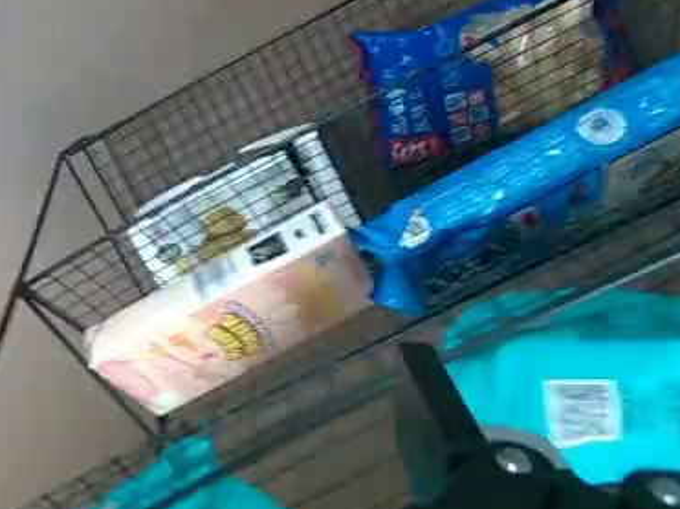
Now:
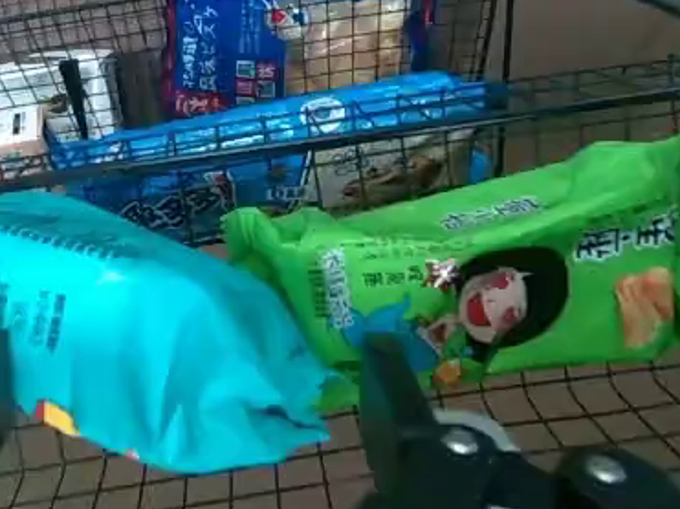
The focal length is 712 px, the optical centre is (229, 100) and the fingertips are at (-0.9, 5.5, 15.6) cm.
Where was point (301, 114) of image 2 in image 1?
[580, 133]
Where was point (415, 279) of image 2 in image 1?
out of view
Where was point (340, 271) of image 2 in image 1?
out of view
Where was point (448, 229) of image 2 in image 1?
out of view
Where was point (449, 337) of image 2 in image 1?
out of view
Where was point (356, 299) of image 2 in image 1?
out of view
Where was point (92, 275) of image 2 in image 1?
out of view
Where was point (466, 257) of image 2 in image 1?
out of view
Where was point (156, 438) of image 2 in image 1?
out of view
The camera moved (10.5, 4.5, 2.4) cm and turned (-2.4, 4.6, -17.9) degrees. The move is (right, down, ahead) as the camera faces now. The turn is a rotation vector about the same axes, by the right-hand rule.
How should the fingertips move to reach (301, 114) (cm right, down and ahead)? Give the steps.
In image 1: (580, 133)
Lens distortion: small
Without the rotation = (580, 133) rotated by (2.4, -4.6, 17.9) degrees = (490, 197)
Disparity in x = 490 - 301 = 189 px
Pixels from centre = 490 - 229 = 261 px
Depth = (focal length * move right - pixels from centre * move ahead) / disparity = (712 * 10.5 - 261 * 2.4) / 189 = (7476 - 626.4) / 189 = 6849.6 / 189 = 36.2 cm
Right of the camera = (x - centre x) * depth / focal length = (301 - 229) * 36.2 / 712 = 3.7 cm
Down from the camera = (y - centre y) * depth / focal length = (114 - 100) * 36.2 / 712 = 0.7 cm
Offset = (right, down, depth) - fingertips = (3.7, 0.7, 36.2) - (-0.9, 5.5, 15.6) = (4.6, -4.8, 20.6) cm
Between the fingers? no
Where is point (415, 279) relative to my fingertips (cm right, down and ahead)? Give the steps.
In image 1: out of view, so can't triangulate
Depth: about 16.3 cm
Right of the camera = (x - centre x) * depth / focal length = (415 - 229) * 16.3 / 712 = 4.3 cm
Down from the camera = (y - centre y) * depth / focal length = (279 - 100) * 16.3 / 712 = 4.1 cm
Offset = (right, down, depth) - fingertips = (4.3, 4.1, 16.3) - (-0.9, 5.5, 15.6) = (5.2, -1.4, 0.7) cm
Between the fingers? no
